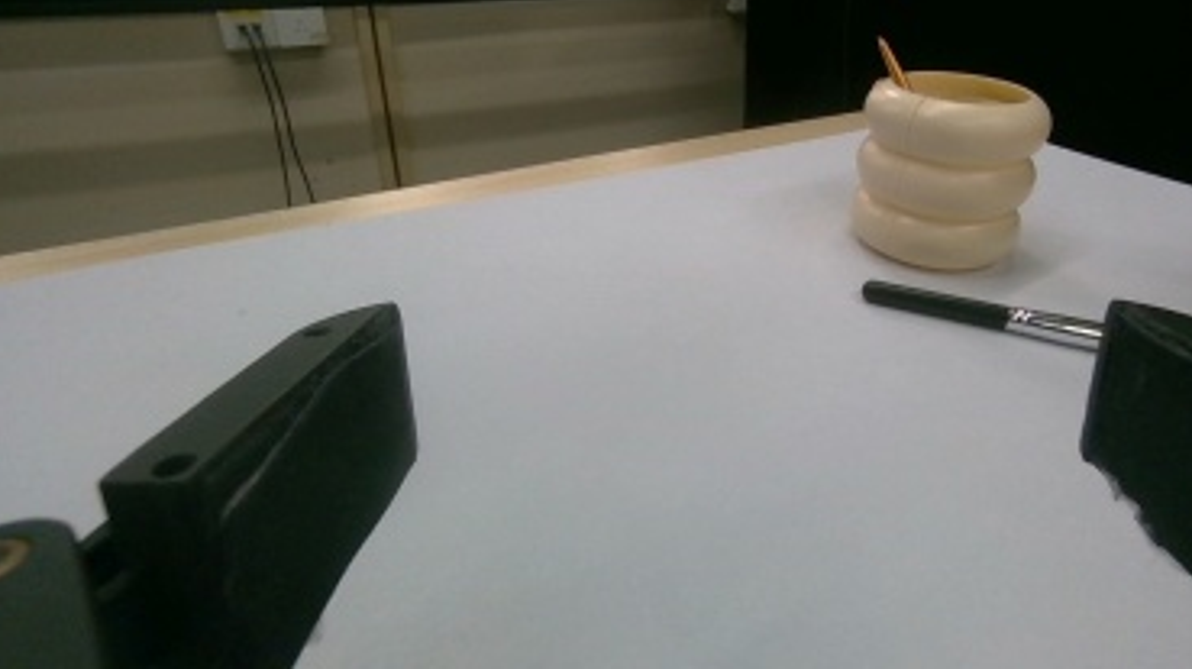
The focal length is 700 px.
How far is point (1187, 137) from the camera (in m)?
0.971
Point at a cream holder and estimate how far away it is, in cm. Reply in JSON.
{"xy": [957, 127], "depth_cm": 37.0}
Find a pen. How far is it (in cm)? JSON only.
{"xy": [1057, 328], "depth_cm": 35.0}
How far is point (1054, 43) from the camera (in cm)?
112.3
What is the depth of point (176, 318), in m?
0.342
